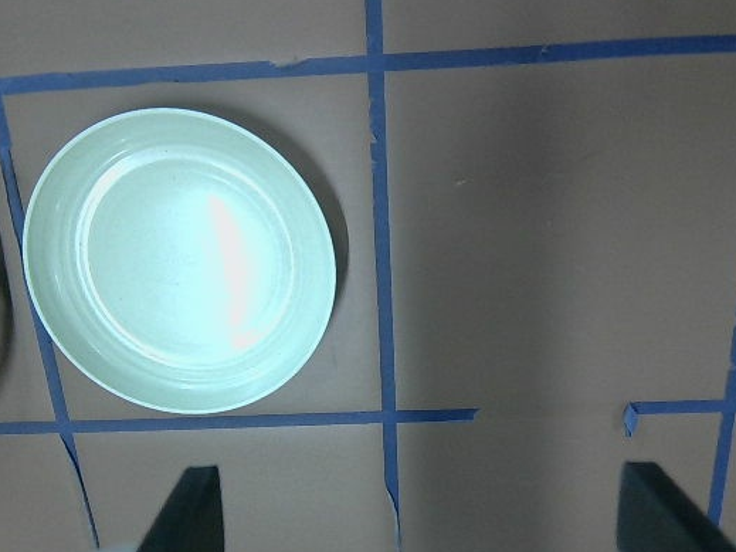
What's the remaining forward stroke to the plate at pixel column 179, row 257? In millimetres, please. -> It's 283 mm.
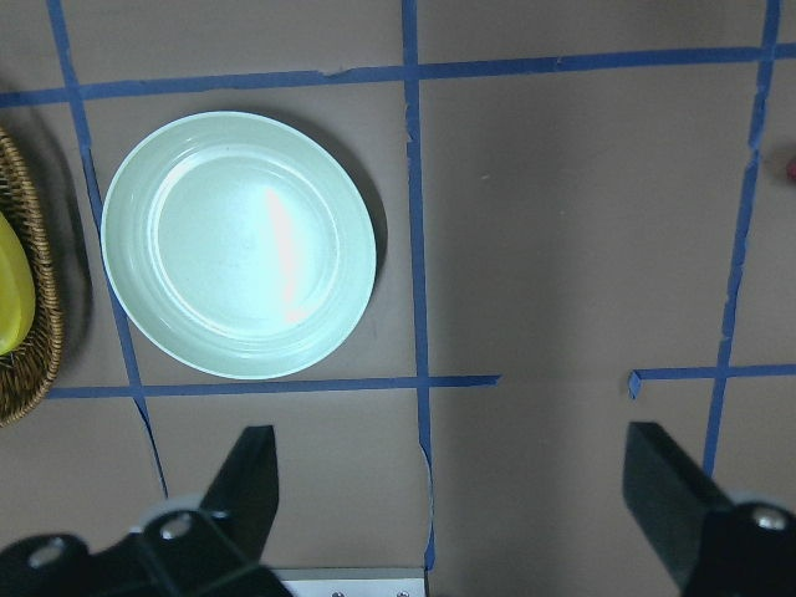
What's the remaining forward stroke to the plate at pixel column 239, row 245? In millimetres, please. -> It's 283 mm.
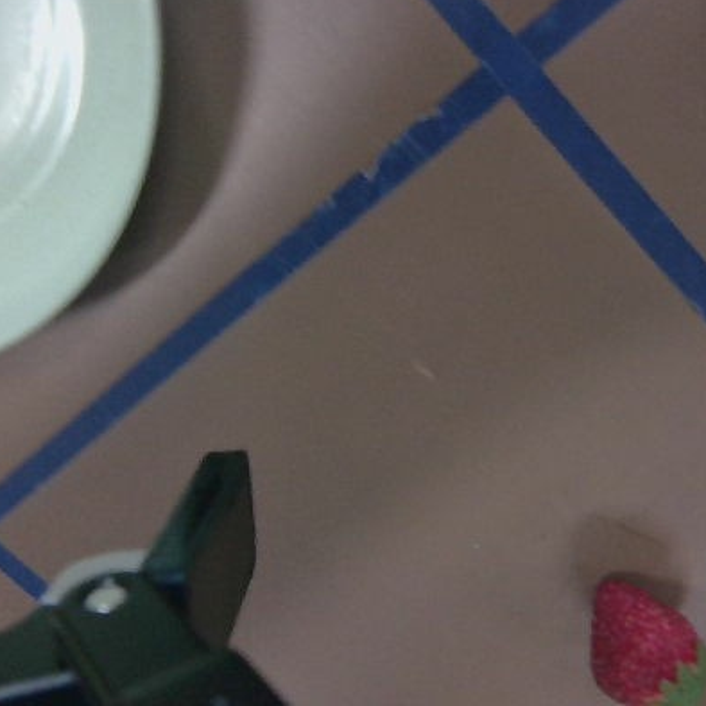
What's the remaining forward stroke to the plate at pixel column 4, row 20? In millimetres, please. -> It's 63 mm.
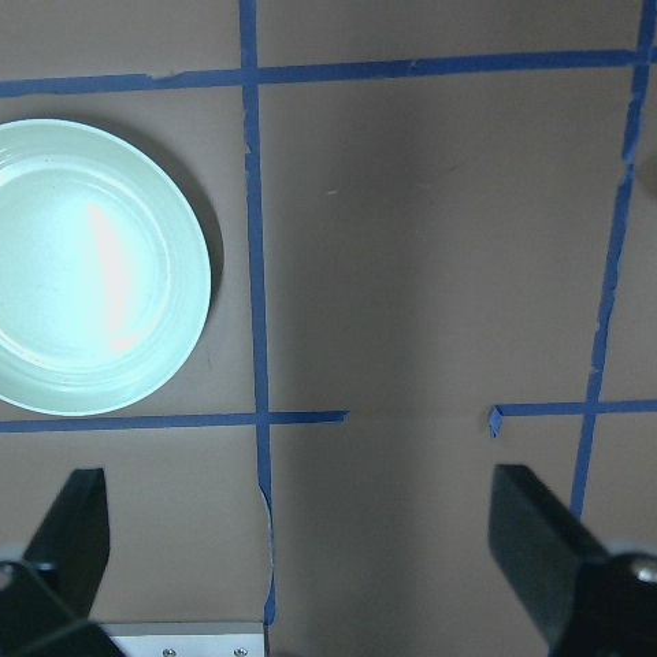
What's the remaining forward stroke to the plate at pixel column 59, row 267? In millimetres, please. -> It's 281 mm.
